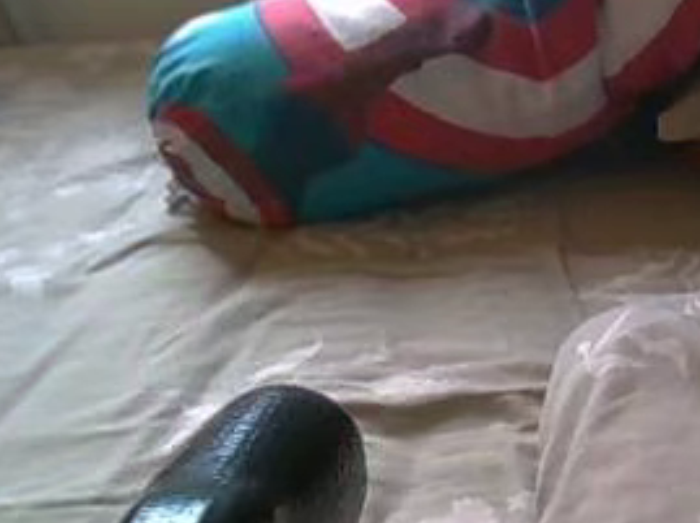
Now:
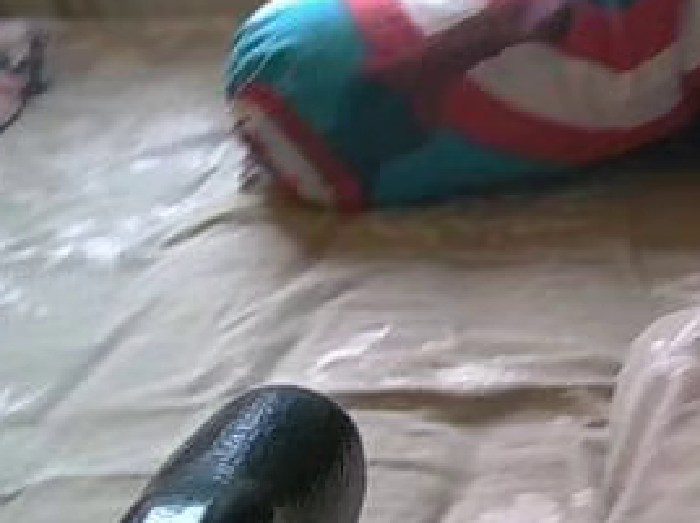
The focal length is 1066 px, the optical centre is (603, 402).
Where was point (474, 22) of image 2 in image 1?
[394, 36]
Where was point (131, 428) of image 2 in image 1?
[62, 454]
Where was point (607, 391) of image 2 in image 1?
[539, 395]
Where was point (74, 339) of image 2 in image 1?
[0, 369]
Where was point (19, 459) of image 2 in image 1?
out of view
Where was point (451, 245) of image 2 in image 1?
[381, 259]
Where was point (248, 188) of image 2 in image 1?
[174, 210]
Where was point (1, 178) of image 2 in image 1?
out of view
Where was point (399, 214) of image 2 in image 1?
[328, 230]
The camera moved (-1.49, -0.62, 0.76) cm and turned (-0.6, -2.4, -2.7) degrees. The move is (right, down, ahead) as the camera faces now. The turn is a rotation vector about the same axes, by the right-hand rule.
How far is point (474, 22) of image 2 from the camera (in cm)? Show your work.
Match in image 1: (394, 36)
Lens distortion: small
Without the rotation = (394, 36) rotated by (0.6, 2.4, 2.7) degrees = (457, 18)
Shift in x = 457 - 474 = -17 px
Pixels from centre = 457 - 603 = -146 px
Depth = (focal length * move right - pixels from centre * move ahead) / shift = (1066 * (-1.49) - (-146) * 0.76) / (-17) = (-1588.34 - (-110.96)) / (-17) = -1477.38 / (-17) = 86.9 cm
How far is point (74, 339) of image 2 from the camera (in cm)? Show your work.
Match in image 1: (0, 369)
Lens distortion: too large to triangulate
Estimated depth ≈ 80.7 cm
